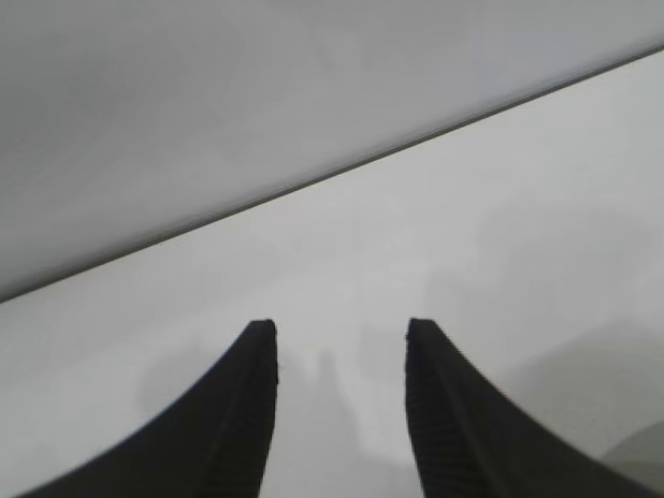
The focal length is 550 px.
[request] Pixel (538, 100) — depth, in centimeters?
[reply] ~35.1 centimeters.
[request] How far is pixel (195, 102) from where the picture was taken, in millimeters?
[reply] ~239 millimeters.
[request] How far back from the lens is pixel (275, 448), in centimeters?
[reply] ~27.7 centimeters.
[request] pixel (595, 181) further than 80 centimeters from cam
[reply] No.
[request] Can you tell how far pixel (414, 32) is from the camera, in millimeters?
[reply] ~258 millimeters.
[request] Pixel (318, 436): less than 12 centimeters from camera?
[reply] No.
